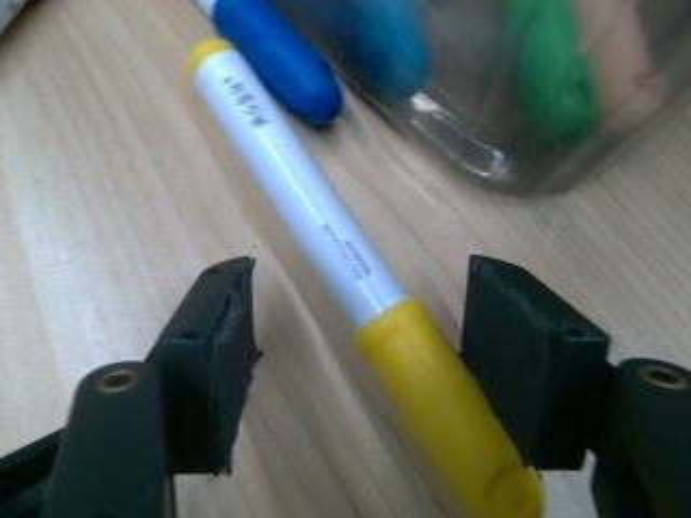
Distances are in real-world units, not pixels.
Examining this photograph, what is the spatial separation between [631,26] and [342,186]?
87 millimetres

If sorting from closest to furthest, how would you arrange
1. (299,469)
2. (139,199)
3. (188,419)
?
(188,419), (299,469), (139,199)

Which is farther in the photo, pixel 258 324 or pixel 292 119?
pixel 292 119

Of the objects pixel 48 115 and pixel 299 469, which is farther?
pixel 48 115

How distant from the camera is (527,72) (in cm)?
12.8

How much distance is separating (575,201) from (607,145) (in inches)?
0.71

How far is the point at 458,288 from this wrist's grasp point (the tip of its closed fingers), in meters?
0.03

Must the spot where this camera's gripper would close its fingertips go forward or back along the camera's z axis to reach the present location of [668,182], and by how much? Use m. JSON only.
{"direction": "forward", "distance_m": 0.018}

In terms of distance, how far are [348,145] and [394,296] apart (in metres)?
0.05

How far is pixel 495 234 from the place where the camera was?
12.2 centimetres

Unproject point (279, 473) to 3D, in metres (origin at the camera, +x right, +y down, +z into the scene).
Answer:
(-0.014, 0.045, 0.098)

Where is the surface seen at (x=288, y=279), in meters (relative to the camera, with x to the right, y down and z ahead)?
(-0.014, 0.005, 0.114)

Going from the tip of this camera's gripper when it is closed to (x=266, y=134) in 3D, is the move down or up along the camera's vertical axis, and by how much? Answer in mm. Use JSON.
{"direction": "up", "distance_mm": 37}

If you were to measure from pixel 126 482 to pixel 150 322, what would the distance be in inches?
2.65

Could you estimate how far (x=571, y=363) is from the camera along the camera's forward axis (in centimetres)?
6.5

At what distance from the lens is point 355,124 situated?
133 mm

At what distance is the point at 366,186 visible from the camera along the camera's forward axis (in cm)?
12.5

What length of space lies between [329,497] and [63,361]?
6.7 cm

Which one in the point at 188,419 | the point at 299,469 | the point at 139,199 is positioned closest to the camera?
the point at 188,419

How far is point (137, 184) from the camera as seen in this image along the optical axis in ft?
0.40

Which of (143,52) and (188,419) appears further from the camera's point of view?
(143,52)

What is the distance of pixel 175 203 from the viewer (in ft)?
0.40

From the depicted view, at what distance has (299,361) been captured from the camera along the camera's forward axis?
107 mm

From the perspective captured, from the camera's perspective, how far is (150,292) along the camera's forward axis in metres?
0.11

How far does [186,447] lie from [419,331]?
4.3 centimetres

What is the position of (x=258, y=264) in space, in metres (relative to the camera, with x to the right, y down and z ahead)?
(-0.022, 0.001, 0.115)

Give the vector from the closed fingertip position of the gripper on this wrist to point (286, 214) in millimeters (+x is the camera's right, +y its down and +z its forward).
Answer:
(-16, -17, -3)
